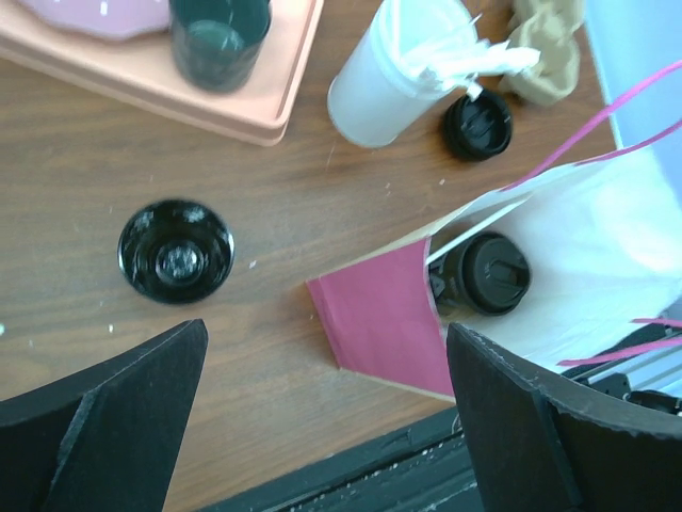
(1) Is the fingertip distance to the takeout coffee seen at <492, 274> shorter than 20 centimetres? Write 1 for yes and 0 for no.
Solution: 0
